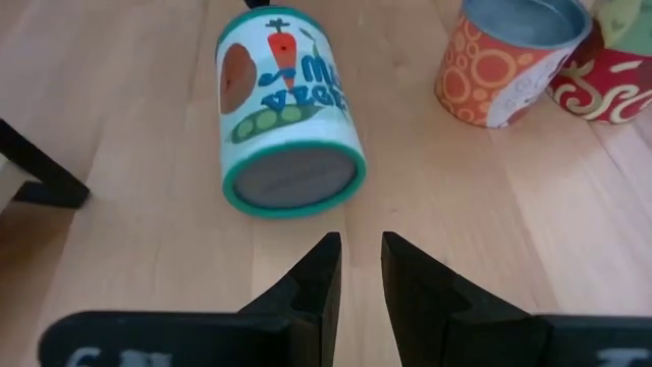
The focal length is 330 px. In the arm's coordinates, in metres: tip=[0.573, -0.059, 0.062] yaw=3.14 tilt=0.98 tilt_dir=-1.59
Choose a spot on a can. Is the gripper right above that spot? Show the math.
Can: pixel (517, 36)
Where the gripper would land: (348, 295)
Gap right in the picture ≈ 0.086 m
Gap up in the picture ≈ 0.111 m
Picture right, in the arm's axes = (cos(yaw), sin(yaw)) = (cos(3.14), sin(3.14)) = (-1.000, 0.002)
Picture up, in the arm's axes = (-sin(yaw), cos(yaw)) = (-0.002, -1.000)
Move = gap right · picture right + gap up · picture up = 0.086 · (-1.000, 0.002) + 0.111 · (-0.002, -1.000) = (-0.086, -0.111) m
New position = tip + move = (0.573, -0.059) + (-0.086, -0.111) = (0.487, -0.170) m
Length of the move = √((-0.086)² + (-0.111)²) = 0.140 m
Lined up (within 0.02 m)? 0.140 ≥ 0.02, so no
